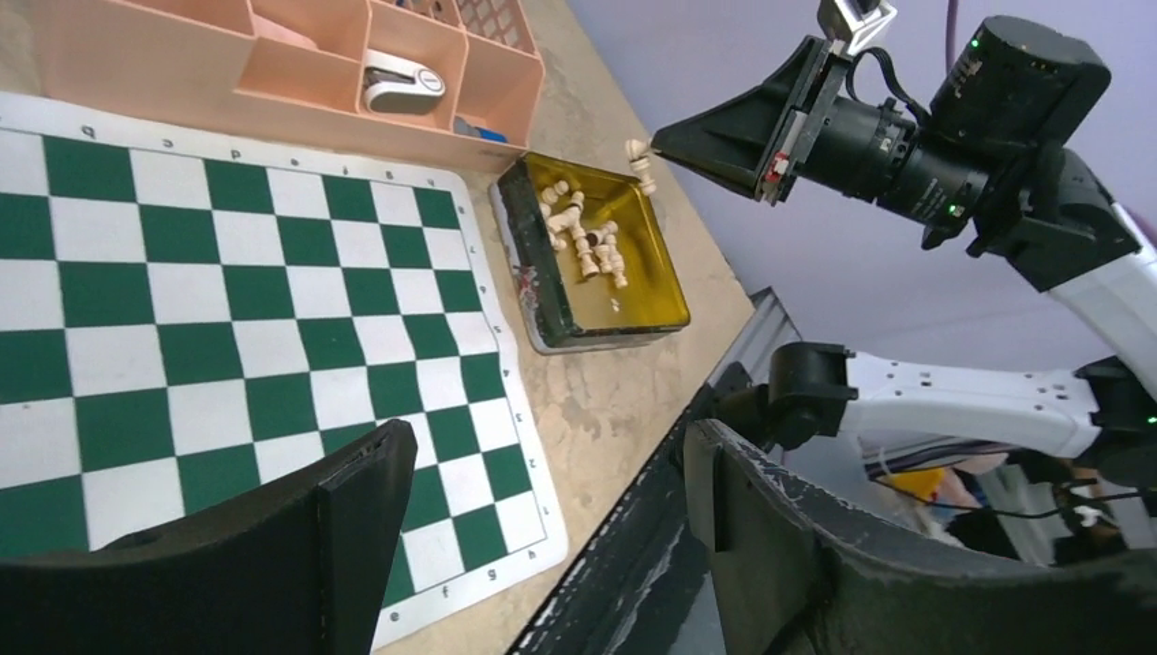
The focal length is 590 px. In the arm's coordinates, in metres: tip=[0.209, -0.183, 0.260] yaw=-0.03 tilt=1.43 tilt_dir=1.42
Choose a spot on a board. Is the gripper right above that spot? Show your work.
Board: at (251, 310)
Going straight down, the gripper lands at: (255, 565)
Gap right in the picture ~ -0.043 m
Gap up in the picture ~ 0.140 m
Picture right, in the arm's axes = (cos(yaw), sin(yaw)) = (cos(-0.03), sin(-0.03)) = (1.000, -0.030)
Picture up, in the arm's axes = (-sin(yaw), cos(yaw)) = (0.030, 1.000)
Move = gap right * picture right + gap up * picture up = -0.043 * (1.000, -0.030) + 0.140 * (0.030, 1.000) = (-0.039, 0.141) m
Target = tip + move = (0.209, -0.183) + (-0.039, 0.141) = (0.170, -0.042) m
Length of the move = sqrt((-0.039)**2 + 0.141**2) = 0.146 m
Lined up (within 0.02 m)? 0.146 >= 0.02, so no
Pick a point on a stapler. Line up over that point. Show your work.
Stapler: at (403, 88)
Going straight down, the gripper lands at: (255, 565)
Gap right in the picture ~ -0.007 m, after correcting for the viewing angle (in raw pixels, the point is right of the landing spot)
Gap up in the picture ~ 0.327 m
Picture right, in the arm's axes = (cos(yaw), sin(yaw)) = (cos(-0.03), sin(-0.03)) = (1.000, -0.030)
Picture up, in the arm's axes = (-sin(yaw), cos(yaw)) = (0.030, 1.000)
Move = gap right * picture right + gap up * picture up = -0.007 * (1.000, -0.030) + 0.327 * (0.030, 1.000) = (0.003, 0.327) m
Target = tip + move = (0.209, -0.183) + (0.003, 0.327) = (0.212, 0.144) m
Length of the move = sqrt(0.003**2 + 0.327**2) = 0.327 m
Lined up to begin with (within 0.02 m)? 0.327 >= 0.02, so no
